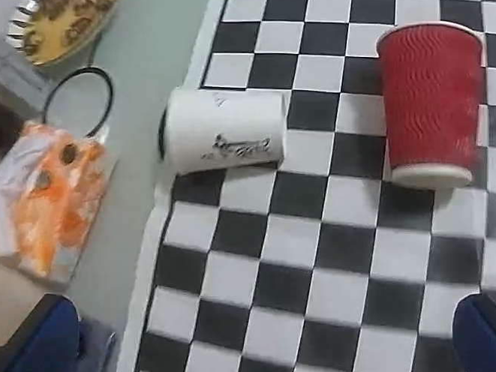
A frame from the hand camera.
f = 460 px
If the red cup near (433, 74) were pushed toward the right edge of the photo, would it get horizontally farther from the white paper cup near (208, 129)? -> yes
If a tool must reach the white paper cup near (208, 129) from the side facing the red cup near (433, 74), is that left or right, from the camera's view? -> right
